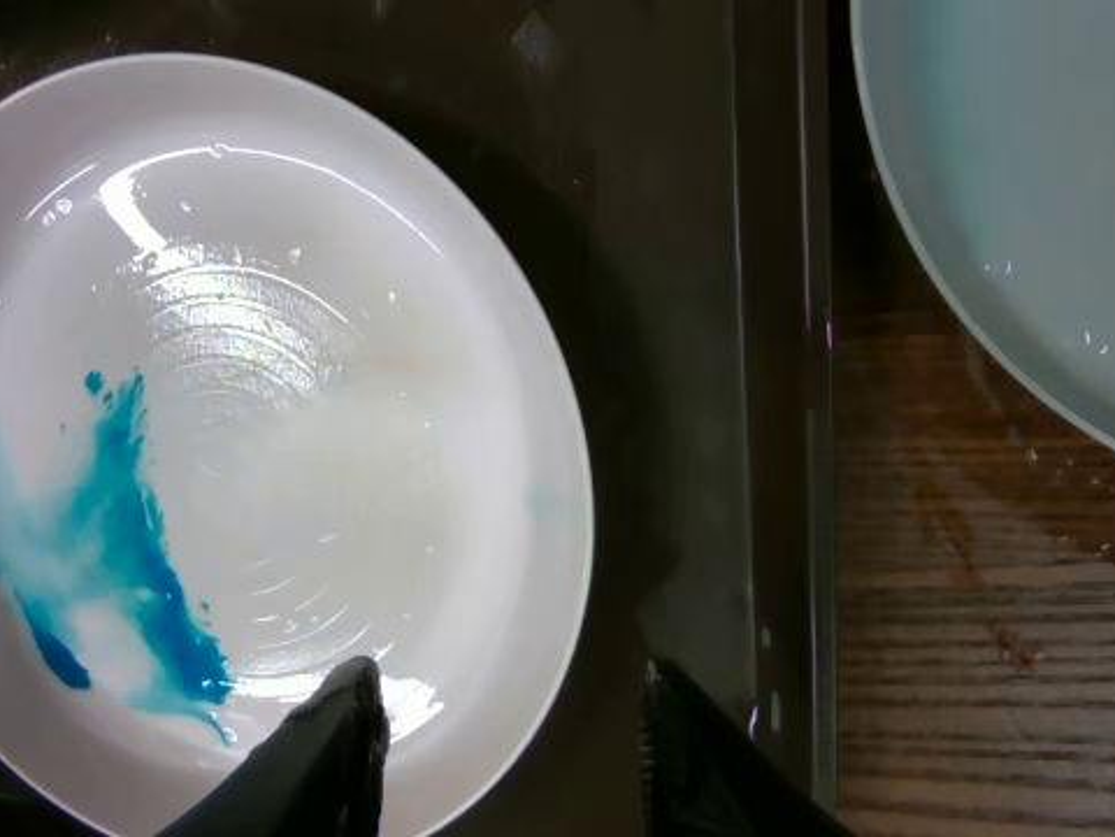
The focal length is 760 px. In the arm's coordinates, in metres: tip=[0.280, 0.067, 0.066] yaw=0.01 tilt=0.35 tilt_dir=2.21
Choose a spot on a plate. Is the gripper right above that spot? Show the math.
Plate: pixel (221, 468)
Spot straight below the gripper: (575, 541)
Gap right in the picture ≈ -0.088 m
Gap up in the picture ≈ 0.009 m
Picture right, in the arm's axes = (cos(yaw), sin(yaw)) = (cos(0.01), sin(0.01)) = (1.000, 0.010)
Picture up, in the arm's axes = (-sin(yaw), cos(yaw)) = (-0.010, 1.000)
Move = gap right · picture right + gap up · picture up = -0.088 · (1.000, 0.010) + 0.009 · (-0.010, 1.000) = (-0.088, 0.008) m
Goal = tip + move = (0.280, 0.067) + (-0.088, 0.008) = (0.192, 0.075) m
Distance to move = √((-0.088)² + 0.008²) = 0.088 m
Lined up (within 0.02 m)? 0.088 ≥ 0.02, so no
